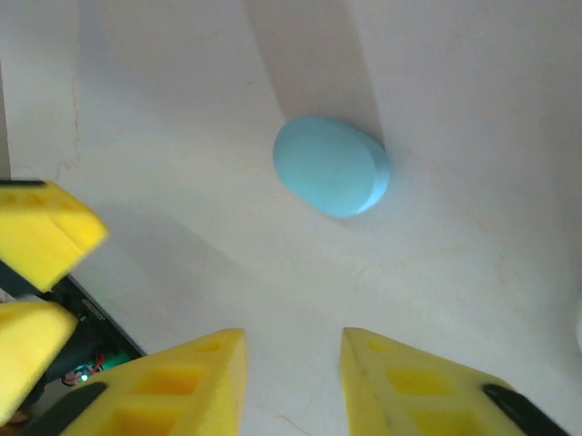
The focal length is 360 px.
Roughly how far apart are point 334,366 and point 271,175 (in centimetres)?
12.4

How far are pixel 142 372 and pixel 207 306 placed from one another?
0.225 meters

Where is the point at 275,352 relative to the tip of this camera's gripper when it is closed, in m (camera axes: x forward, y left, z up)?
(0.155, 0.011, -0.061)

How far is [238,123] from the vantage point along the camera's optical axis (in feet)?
0.747

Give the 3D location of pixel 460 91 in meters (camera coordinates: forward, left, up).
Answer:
(0.150, -0.072, 0.054)

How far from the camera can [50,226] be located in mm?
160

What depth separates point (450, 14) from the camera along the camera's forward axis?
147 mm

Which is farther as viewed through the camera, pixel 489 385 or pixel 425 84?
pixel 425 84

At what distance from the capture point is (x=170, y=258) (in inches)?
11.96

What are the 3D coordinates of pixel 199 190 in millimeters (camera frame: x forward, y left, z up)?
(263, 66, 20)

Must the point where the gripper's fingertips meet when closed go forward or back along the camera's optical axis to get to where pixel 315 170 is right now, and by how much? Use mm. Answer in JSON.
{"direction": "forward", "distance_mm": 77}

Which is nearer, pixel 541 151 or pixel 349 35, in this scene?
pixel 541 151

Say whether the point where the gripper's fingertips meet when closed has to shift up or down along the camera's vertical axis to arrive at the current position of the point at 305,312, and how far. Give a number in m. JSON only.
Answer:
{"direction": "down", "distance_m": 0.026}

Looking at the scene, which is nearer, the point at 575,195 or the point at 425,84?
the point at 575,195

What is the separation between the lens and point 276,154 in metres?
0.184

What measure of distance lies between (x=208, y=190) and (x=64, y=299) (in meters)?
0.308

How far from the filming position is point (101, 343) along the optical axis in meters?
0.401

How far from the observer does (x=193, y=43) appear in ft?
0.782

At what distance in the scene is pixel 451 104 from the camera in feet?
0.502

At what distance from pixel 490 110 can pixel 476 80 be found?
1.4cm

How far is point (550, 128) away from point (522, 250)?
4.9 centimetres

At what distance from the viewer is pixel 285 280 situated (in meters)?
0.230

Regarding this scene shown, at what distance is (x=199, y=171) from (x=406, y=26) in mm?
163

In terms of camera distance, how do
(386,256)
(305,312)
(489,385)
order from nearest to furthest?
(489,385), (386,256), (305,312)

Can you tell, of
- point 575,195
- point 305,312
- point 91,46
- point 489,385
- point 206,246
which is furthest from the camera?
point 91,46

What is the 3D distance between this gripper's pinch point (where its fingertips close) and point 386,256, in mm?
104

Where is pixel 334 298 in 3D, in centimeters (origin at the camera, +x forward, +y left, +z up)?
(21.0, -2.6, -4.7)
